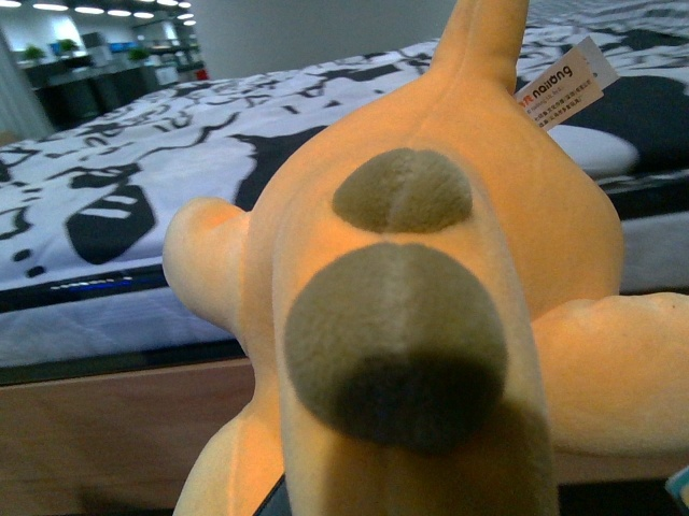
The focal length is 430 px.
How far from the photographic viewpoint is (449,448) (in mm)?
69

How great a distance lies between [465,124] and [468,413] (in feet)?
0.289

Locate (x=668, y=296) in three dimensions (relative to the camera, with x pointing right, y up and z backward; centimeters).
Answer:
(7.8, -0.8, -10.2)

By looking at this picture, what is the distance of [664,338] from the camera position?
0.092 metres

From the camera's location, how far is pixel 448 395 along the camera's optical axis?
6.8cm

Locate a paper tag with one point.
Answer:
(565,87)

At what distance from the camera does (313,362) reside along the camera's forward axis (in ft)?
0.240

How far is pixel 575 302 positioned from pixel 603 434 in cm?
3.3

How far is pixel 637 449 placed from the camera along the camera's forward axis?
93 mm

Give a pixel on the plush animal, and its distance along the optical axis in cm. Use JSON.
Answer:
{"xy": [420, 324], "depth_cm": 7.0}

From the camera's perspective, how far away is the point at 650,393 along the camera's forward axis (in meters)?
0.089

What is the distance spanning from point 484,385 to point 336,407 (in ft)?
0.081

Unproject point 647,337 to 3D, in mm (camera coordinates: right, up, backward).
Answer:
(66, -16, -93)

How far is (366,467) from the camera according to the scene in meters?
0.070

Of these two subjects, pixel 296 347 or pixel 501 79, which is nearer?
pixel 296 347

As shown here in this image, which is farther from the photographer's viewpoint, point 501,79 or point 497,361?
point 501,79

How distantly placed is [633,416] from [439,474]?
0.050m

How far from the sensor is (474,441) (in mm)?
70

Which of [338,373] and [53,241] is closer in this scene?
[338,373]
